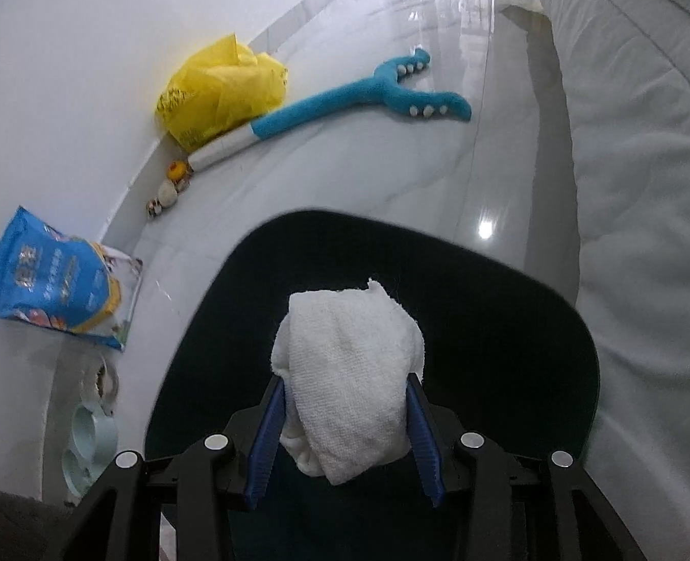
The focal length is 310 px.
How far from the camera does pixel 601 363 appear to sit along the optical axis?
0.12 meters

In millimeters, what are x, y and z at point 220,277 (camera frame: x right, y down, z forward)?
(-74, -2, 178)

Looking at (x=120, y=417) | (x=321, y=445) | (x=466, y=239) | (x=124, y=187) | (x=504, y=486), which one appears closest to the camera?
(x=504, y=486)

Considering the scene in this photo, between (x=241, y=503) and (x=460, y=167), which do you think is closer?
(x=241, y=503)

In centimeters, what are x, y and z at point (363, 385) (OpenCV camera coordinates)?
(0.6, 3.5, 10.2)

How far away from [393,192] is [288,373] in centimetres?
44.8

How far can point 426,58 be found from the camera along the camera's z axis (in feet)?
2.00

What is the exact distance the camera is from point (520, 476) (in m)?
0.06

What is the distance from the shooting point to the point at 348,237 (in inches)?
7.00

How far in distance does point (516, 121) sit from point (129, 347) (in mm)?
921

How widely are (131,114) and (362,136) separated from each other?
1.791ft

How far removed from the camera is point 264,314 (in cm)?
21.4

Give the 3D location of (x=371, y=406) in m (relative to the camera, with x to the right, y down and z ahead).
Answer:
(0.009, 0.043, 0.101)

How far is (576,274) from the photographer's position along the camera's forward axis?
0.38 metres

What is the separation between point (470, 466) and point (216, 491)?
61 millimetres

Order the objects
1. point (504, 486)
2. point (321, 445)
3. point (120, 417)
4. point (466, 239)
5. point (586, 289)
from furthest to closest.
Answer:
point (120, 417), point (466, 239), point (586, 289), point (321, 445), point (504, 486)

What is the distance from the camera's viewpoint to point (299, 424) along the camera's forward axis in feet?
0.35

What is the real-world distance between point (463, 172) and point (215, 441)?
1.743 feet

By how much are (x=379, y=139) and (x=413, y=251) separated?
473 millimetres

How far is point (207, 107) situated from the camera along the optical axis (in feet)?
1.89

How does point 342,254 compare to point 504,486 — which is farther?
point 342,254

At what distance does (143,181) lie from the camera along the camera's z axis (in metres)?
0.63
